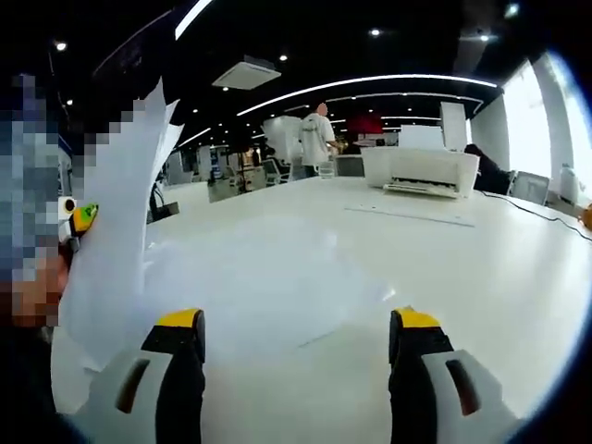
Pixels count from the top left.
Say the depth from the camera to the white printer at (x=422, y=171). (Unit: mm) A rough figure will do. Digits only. 537
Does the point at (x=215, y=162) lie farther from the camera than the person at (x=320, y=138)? Yes
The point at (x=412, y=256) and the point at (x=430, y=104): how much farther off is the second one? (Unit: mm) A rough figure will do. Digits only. 3468
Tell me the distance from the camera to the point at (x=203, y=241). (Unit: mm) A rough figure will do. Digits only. 299
